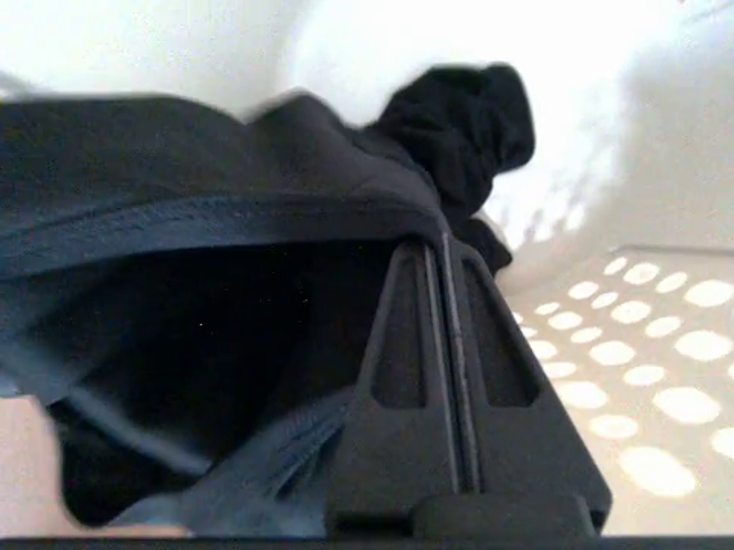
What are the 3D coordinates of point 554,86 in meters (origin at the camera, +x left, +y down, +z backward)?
(-0.152, -0.152, -0.387)

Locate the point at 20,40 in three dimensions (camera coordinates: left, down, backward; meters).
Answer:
(0.283, -0.193, -0.421)

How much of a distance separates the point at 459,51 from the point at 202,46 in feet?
0.69

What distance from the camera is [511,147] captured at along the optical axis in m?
0.39

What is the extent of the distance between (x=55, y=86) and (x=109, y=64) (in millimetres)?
48

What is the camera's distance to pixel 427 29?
390 millimetres

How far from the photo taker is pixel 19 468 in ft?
1.52

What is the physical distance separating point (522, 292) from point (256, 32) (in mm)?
308

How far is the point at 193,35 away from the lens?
0.41 metres

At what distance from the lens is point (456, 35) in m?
0.39

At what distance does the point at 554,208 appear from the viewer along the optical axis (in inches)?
16.37

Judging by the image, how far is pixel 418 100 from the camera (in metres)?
0.39

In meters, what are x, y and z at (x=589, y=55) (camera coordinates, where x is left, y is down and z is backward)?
(-0.172, -0.169, -0.368)

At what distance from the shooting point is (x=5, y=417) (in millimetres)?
460

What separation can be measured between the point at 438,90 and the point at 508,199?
10.9 cm

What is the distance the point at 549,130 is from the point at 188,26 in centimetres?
30.8

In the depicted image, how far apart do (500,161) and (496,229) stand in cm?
6.2

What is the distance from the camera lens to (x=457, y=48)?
39.3cm
